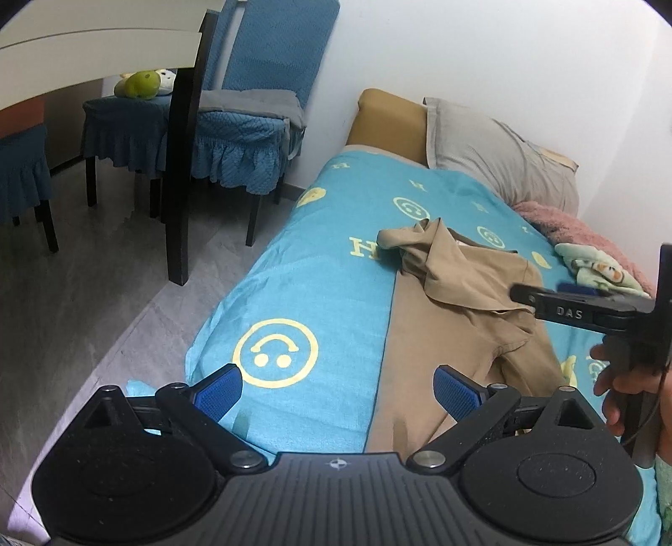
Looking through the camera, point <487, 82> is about 871 millimetres away.
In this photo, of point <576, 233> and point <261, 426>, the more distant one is point <576, 233>.
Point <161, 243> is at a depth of 873 millimetres.
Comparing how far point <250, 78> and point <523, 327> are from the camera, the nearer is point <523, 327>.
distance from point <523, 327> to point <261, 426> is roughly 319 millimetres
